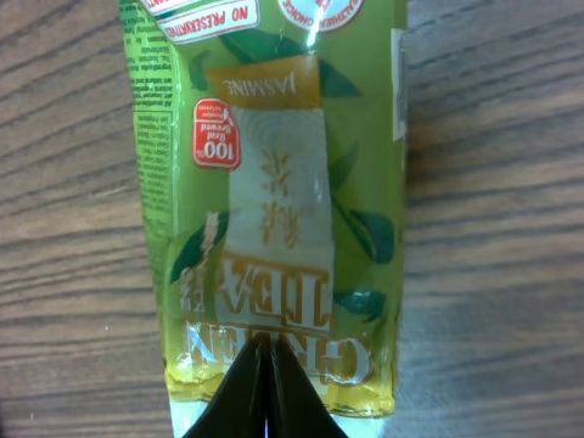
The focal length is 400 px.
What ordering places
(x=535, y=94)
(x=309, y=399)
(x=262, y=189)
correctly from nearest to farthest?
(x=309, y=399)
(x=262, y=189)
(x=535, y=94)

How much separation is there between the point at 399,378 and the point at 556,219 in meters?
0.069

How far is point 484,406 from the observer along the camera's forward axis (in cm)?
13.4

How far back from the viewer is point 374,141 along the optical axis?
8.4 centimetres

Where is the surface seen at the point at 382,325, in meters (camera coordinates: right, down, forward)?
(0.021, 0.024, 0.092)

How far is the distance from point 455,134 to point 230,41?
6.7cm

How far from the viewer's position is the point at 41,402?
0.515ft

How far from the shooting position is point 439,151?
114mm

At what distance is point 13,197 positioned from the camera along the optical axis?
13.3 cm

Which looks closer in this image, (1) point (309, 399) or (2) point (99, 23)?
(1) point (309, 399)

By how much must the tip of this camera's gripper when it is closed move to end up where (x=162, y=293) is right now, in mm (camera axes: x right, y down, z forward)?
(-26, -16, 3)

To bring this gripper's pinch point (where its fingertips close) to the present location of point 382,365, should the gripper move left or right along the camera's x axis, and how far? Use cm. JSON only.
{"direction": "right", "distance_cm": 2.8}

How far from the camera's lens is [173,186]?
0.299ft

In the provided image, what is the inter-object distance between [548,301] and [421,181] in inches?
2.08

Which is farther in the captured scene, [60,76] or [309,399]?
[60,76]

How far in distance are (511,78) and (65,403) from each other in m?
0.195

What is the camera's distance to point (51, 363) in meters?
0.151

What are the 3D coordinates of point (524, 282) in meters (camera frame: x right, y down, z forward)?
(0.069, 0.019, 0.121)

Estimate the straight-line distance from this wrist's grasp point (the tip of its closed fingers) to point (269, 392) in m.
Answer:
0.018

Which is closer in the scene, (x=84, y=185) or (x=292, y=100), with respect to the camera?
(x=292, y=100)

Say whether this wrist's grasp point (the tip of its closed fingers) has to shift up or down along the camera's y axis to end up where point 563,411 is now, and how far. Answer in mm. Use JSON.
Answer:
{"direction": "down", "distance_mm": 27}

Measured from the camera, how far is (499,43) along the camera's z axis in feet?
0.344

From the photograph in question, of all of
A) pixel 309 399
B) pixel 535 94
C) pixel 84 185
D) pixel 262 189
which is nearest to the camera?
pixel 309 399

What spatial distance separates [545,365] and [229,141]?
0.393 feet

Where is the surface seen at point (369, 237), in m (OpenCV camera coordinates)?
(0.017, 0.004, 0.088)

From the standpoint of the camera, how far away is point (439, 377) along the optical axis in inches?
5.24

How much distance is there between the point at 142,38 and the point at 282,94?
3.7 centimetres
